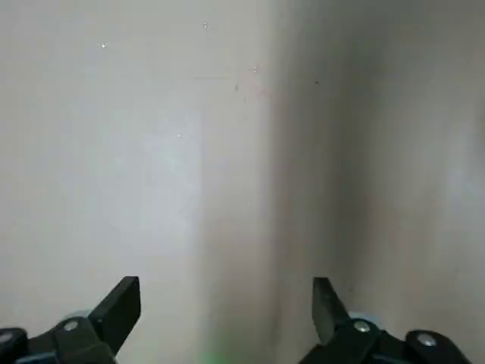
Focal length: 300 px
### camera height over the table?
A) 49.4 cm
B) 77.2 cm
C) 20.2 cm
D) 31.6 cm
A)

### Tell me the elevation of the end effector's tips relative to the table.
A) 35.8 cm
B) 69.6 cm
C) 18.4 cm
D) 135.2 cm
A)

